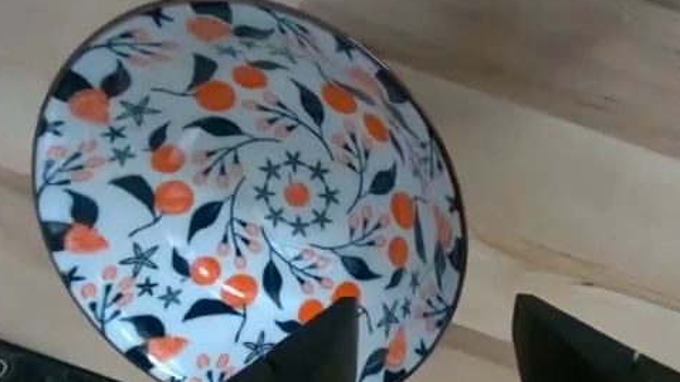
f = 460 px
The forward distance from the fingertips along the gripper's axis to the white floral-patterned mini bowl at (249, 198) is 7 centimeters.
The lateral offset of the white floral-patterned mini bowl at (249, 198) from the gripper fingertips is 6 centimeters left.
